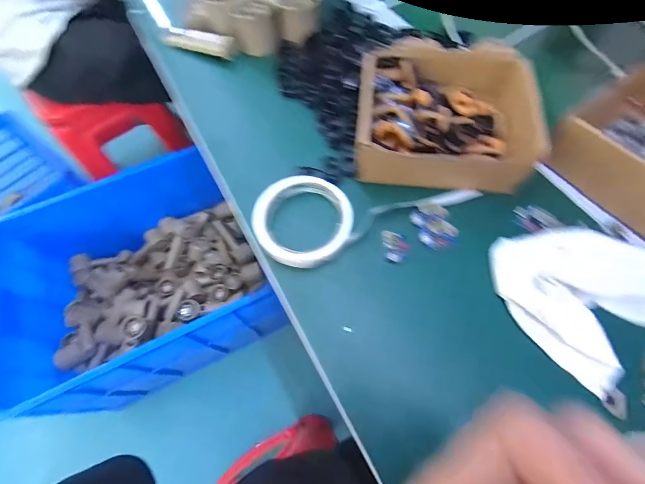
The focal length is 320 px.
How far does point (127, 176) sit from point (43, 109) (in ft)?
0.742

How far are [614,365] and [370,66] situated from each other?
347 mm

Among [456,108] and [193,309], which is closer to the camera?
[456,108]

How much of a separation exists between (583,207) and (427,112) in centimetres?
17.9

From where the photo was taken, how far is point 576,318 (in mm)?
262

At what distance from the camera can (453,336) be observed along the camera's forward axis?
1.003 feet

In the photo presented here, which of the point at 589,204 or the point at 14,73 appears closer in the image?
the point at 589,204

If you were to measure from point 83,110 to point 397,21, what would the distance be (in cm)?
75.1

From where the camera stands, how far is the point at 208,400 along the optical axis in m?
1.021

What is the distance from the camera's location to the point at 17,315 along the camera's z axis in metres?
0.722

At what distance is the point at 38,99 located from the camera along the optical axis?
2.471ft

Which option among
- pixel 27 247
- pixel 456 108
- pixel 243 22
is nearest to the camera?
pixel 456 108

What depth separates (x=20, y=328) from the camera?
0.712 m

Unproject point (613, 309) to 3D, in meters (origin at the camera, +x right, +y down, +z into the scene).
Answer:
(0.274, 0.063, 0.300)

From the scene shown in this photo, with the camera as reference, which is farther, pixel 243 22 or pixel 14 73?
pixel 14 73

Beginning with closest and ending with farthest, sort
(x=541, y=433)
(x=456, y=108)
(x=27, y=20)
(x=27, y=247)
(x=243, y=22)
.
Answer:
1. (x=541, y=433)
2. (x=456, y=108)
3. (x=243, y=22)
4. (x=27, y=20)
5. (x=27, y=247)

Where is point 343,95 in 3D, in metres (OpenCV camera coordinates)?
(0.026, -0.181, 0.392)

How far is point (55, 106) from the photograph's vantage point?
0.778 metres

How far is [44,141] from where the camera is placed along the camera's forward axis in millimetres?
1061

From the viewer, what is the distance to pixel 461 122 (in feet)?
1.137

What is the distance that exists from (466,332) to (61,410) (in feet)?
2.749

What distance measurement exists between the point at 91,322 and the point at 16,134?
68.9 centimetres

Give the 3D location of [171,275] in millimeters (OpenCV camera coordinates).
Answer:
(-491, 108, 1035)
